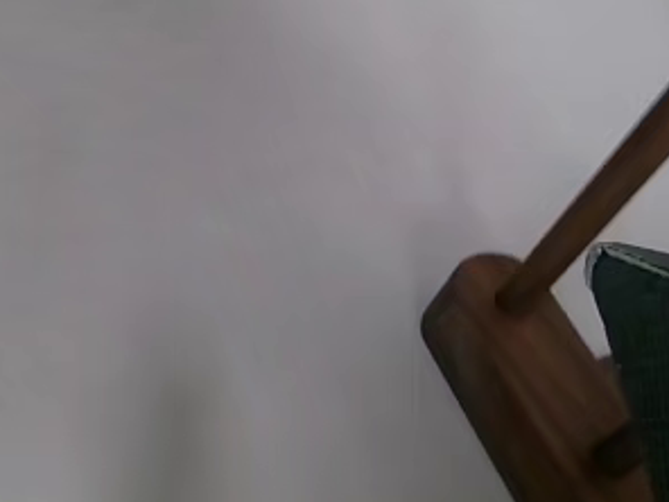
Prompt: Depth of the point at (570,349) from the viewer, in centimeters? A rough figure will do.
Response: approximately 20 cm

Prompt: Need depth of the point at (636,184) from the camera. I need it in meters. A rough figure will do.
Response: approximately 0.16 m

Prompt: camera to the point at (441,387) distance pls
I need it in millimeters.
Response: approximately 208 mm

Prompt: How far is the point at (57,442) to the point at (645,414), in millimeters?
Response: approximately 113 mm

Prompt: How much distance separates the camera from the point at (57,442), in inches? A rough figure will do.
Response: approximately 7 in

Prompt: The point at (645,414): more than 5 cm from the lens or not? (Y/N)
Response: Y

